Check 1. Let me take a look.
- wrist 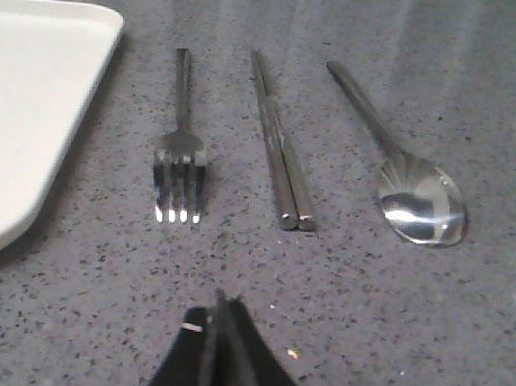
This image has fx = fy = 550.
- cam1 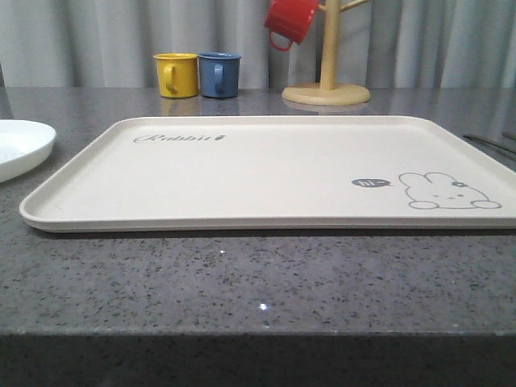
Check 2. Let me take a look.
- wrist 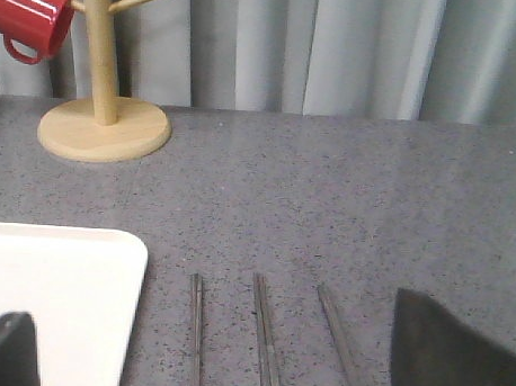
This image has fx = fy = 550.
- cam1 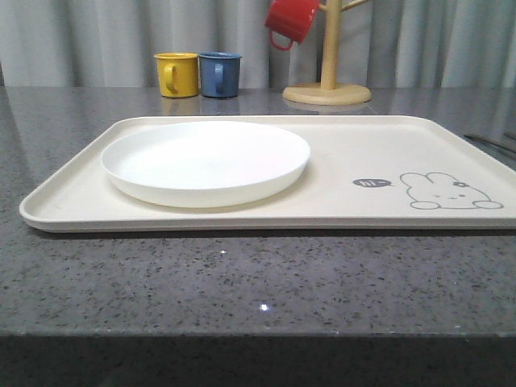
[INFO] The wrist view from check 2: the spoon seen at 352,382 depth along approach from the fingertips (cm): 19.8
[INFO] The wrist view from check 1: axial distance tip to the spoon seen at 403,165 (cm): 15.4
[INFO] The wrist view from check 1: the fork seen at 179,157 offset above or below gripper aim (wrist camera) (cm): up by 0.2
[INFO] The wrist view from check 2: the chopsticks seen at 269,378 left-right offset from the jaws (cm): right by 3.5
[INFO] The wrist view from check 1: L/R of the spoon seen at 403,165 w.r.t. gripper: right
